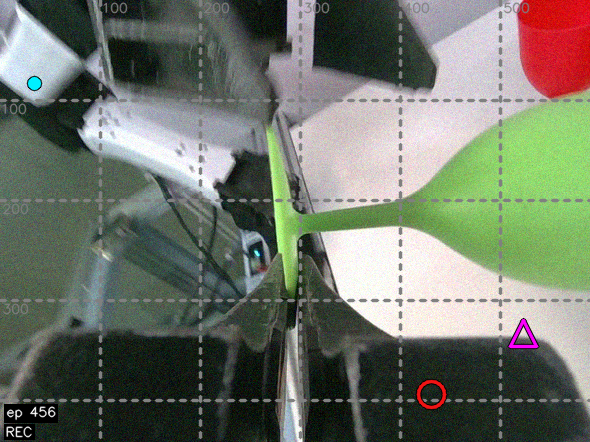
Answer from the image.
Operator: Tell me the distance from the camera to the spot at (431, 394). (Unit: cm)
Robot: 3.1 cm from the camera.
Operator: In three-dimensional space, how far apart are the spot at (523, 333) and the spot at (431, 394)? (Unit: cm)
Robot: That's roughly 37.5 cm.
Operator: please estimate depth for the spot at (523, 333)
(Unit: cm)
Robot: About 33.5 cm from the camera.
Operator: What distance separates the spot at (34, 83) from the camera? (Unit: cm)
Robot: I'd estimate 37.0 cm.
